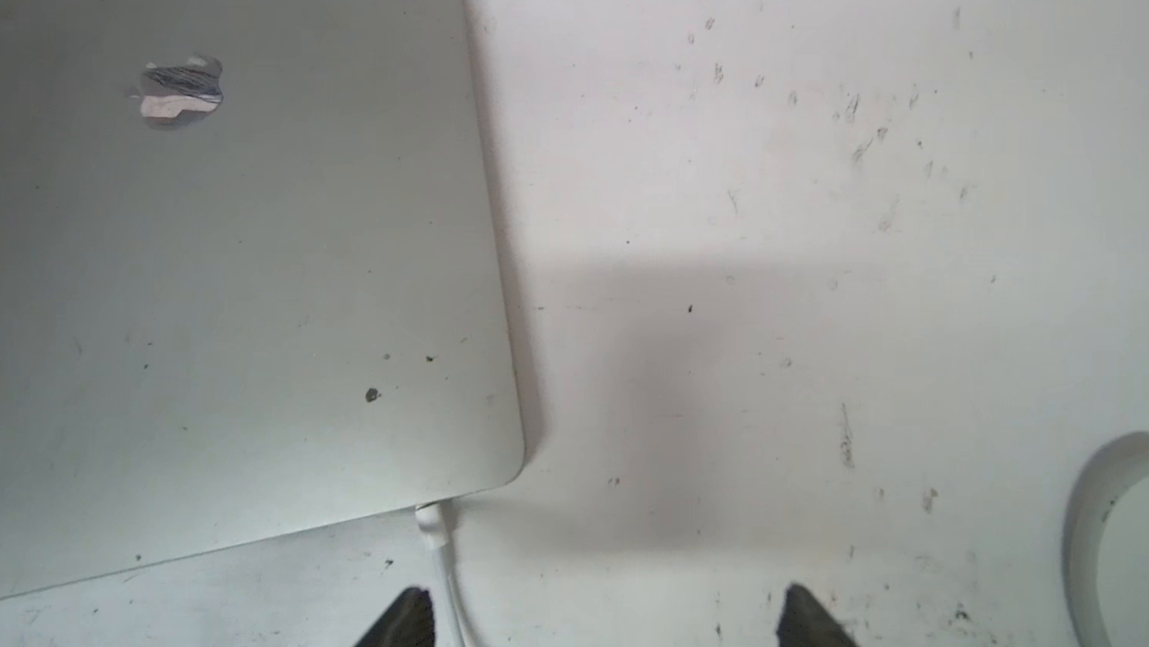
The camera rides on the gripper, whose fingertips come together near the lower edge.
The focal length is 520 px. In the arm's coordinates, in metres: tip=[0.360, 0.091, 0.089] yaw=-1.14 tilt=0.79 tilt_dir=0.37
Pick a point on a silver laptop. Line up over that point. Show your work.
Silver laptop: at (177, 259)
Where the gripper would land: (585, 565)
Error right in the picture ≈ -0.142 m
Error up in the picture ≈ 0.091 m
Picture right, in the arm's axes = (cos(yaw), sin(yaw)) = (cos(-1.14), sin(-1.14)) = (0.418, -0.909)
Picture up, in the arm's axes = (-sin(yaw), cos(yaw)) = (0.909, 0.418)
Move = error right * picture right + error up * picture up = -0.142 * (0.418, -0.909) + 0.091 * (0.909, 0.418) = (0.023, 0.167) m
Goal = tip + move = (0.360, 0.091) + (0.023, 0.167) = (0.383, 0.258) m
Distance to move = sqrt(0.023^2 + 0.167^2) = 0.169 m
Lined up to begin with (within 0.02 m)? 0.169 >= 0.02, so no
